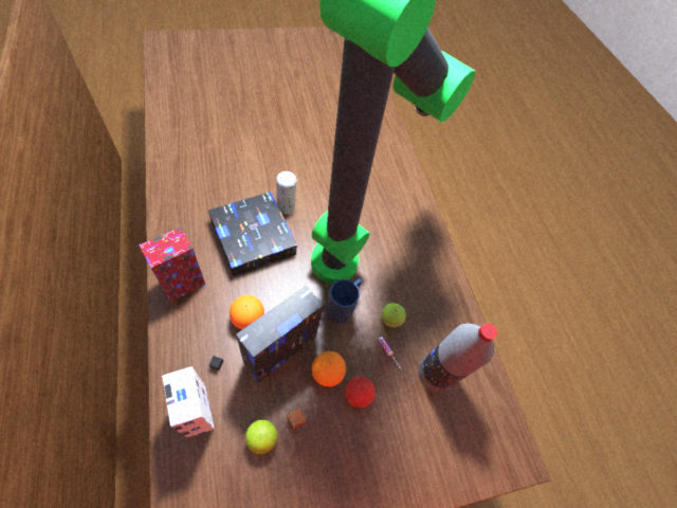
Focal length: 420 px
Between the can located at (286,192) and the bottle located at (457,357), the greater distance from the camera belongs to the can.
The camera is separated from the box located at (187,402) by 30.5 inches.
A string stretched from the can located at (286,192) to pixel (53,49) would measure 39.4 inches.
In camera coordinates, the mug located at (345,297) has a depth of 43.0 inches.
